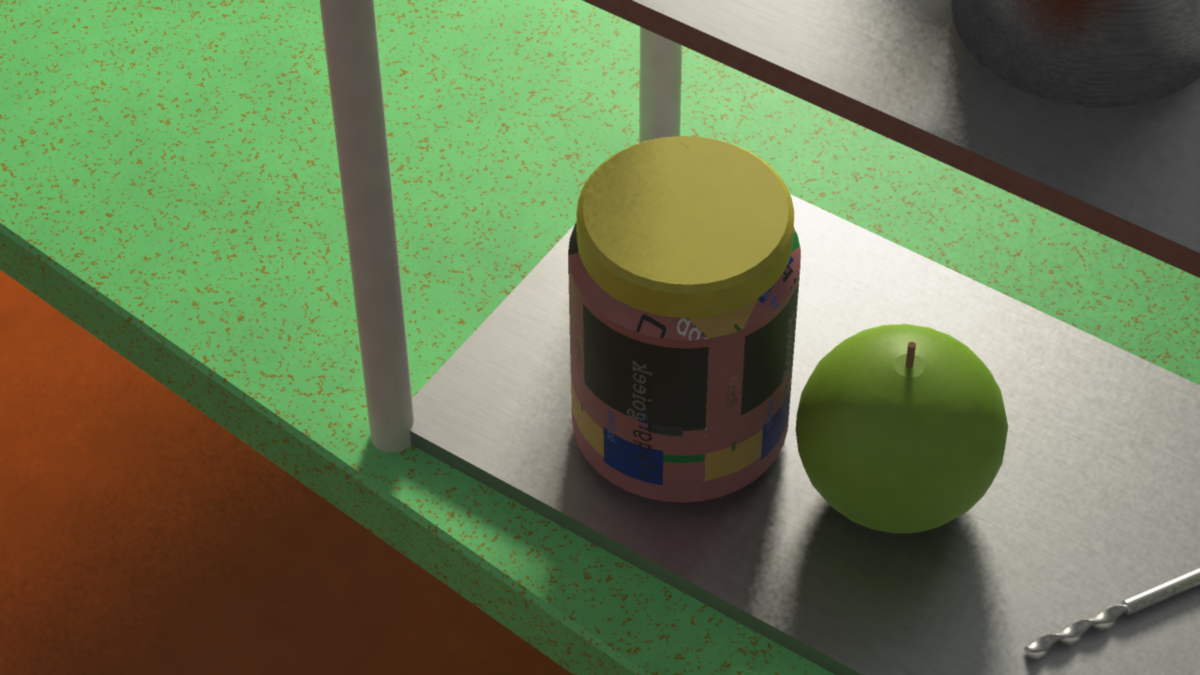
distance camera to the jar near 682,318:
796 mm
distance the jar near 682,318 to the spot at 90,39:
344 mm
line length the spot at 948,87 to the spot at 854,92:
24 mm
depth of the spot at 980,446:
821 mm
further back: the spot at 620,213 or the spot at 541,71:
The spot at 541,71
depth at the spot at 948,87:
650 mm
